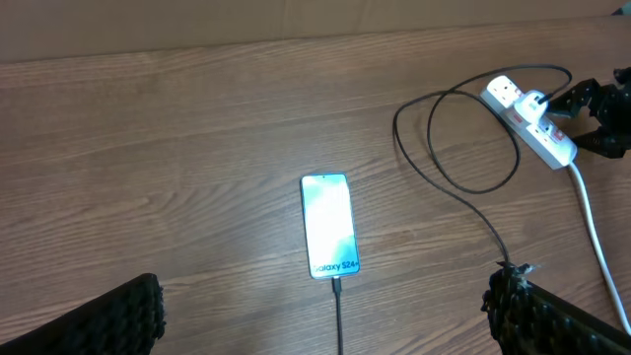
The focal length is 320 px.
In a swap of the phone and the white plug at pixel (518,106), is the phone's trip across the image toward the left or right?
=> right
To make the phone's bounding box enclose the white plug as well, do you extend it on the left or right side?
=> right
